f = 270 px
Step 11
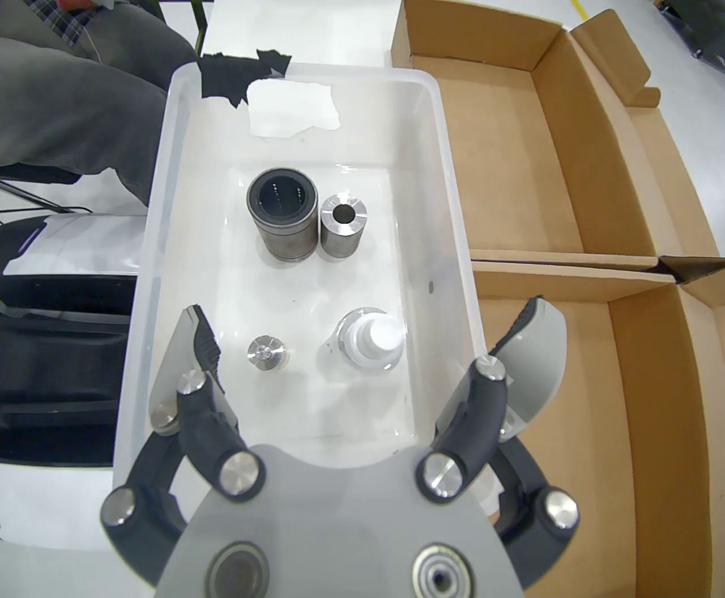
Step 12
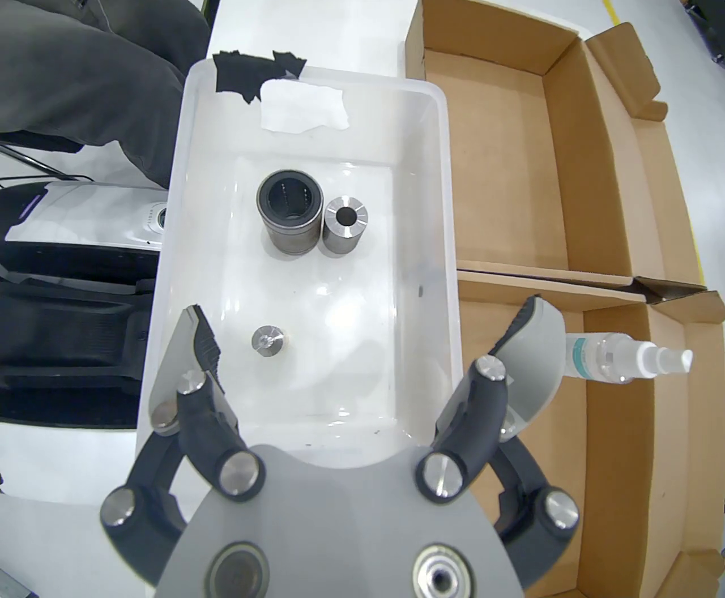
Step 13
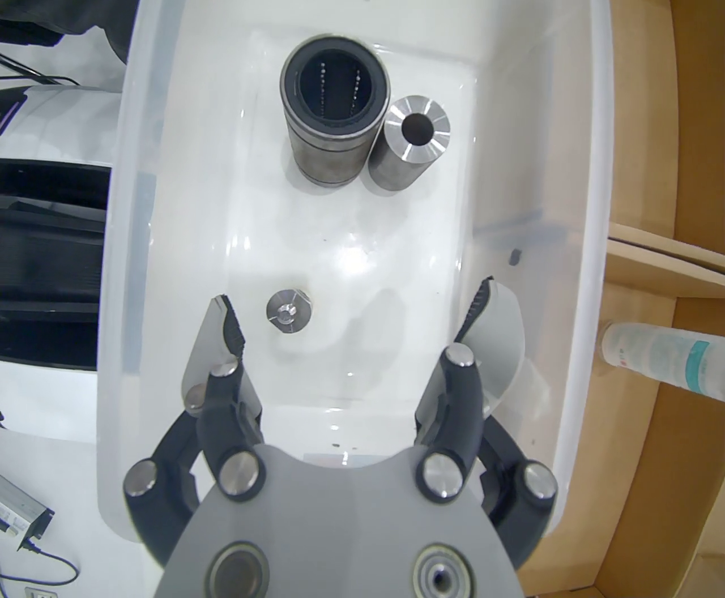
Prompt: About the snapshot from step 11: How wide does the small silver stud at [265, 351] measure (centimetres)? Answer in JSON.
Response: {"estimate_cm": 2.6}

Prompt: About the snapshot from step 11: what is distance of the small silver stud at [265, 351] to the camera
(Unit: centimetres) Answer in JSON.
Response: {"estimate_cm": 18.9}

